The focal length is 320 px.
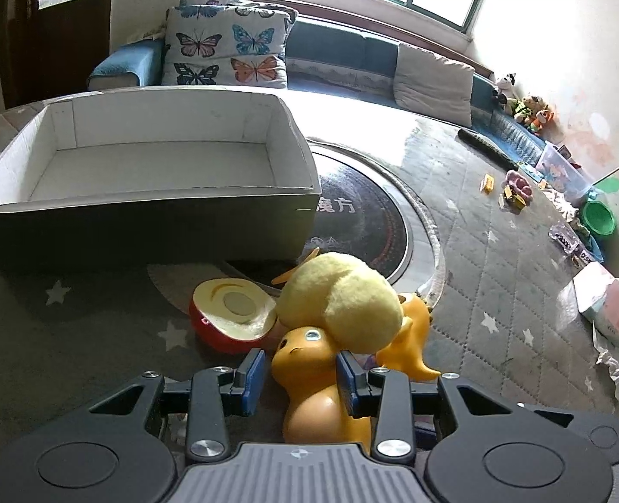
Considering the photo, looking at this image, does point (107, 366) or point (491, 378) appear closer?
point (107, 366)

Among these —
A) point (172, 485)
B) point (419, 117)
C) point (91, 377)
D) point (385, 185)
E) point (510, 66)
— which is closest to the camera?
point (172, 485)

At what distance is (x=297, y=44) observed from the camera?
1541 millimetres

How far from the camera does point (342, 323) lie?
16.7 centimetres

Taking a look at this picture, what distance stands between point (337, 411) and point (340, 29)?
6.477 feet

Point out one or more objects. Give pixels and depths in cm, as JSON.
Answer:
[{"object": "yellow plush ball", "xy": [341, 303], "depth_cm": 17.0}, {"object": "open cardboard box", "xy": [147, 217], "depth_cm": 18.6}, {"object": "orange dinosaur toy", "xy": [315, 377], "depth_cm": 15.8}, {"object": "round table", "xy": [492, 277], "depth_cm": 32.0}]

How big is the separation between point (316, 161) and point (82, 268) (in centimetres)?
29.1

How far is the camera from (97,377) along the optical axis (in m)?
0.159

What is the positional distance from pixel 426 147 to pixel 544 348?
38.4cm

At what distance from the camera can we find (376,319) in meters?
0.167

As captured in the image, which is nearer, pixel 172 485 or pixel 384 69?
pixel 172 485

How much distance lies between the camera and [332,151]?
1.369 ft

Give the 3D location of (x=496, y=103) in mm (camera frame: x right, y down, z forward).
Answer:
(1424, -1165, 1969)

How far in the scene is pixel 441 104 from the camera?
1.799m

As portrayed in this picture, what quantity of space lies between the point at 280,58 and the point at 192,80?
445mm

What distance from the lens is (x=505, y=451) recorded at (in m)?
0.050

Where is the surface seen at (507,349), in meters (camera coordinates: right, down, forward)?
(0.192, 0.089, 0.255)

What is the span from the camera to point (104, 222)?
178mm
